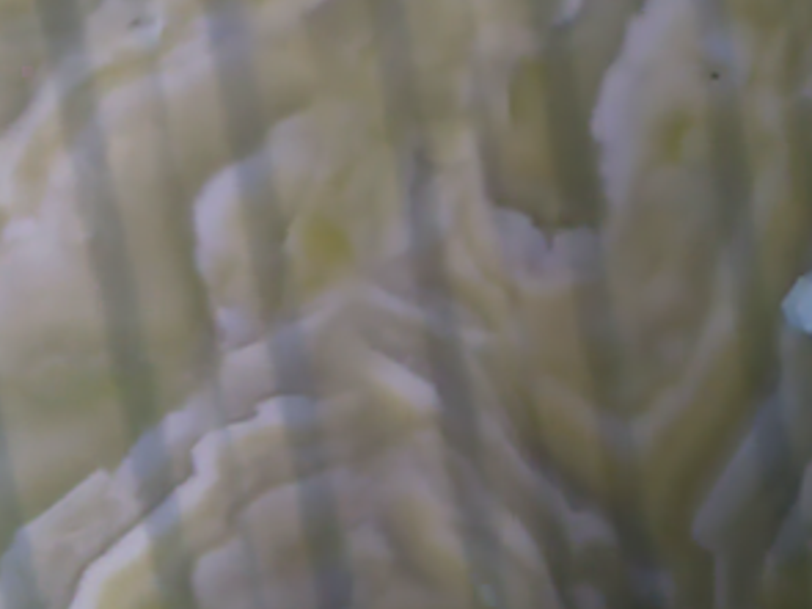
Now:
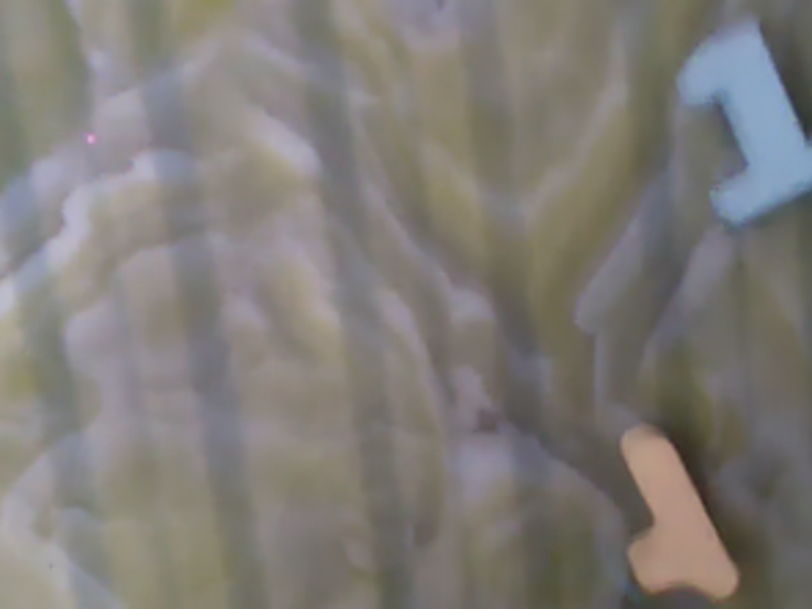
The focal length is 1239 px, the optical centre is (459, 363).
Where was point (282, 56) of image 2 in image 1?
[399, 301]
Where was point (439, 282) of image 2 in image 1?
[558, 507]
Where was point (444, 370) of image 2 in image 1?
[567, 592]
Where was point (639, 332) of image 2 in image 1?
[758, 546]
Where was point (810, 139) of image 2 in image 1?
out of view
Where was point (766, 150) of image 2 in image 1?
out of view
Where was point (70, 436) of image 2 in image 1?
out of view
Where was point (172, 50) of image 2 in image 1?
[294, 302]
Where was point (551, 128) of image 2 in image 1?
[662, 354]
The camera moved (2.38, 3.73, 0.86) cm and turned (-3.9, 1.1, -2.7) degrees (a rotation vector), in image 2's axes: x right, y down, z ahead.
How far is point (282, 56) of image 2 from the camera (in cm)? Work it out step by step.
In image 1: (399, 301)
Lens distortion: small
Corrected for the turn = (399, 301) rotated by (3.9, -1.1, 2.7) degrees = (380, 213)
Shift in y = 213 - 56 = 157 px
Pixels from centre = 213 - 363 = -150 px
Depth = (focal length * move down - pixels from centre * move ahead) / shift = (1239 * 3.73 - (-150) * 0.86) / 157 = (4621.47 - (-129)) / 157 = 4750.47 / 157 = 30.3 cm
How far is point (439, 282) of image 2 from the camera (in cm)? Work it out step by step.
In image 1: (558, 507)
Lens distortion: small
Corrected for the turn = (558, 507) rotated by (3.9, -1.1, 2.7) degrees = (529, 426)
Shift in y = 426 - 282 = 144 px
Pixels from centre = 426 - 363 = 63 px
Depth = (focal length * move down - pixels from centre * move ahead) / shift = (1239 * 3.73 - 63 * 0.86) / 144 = (4621.47 - 54.18) / 144 = 4567.29 / 144 = 31.7 cm
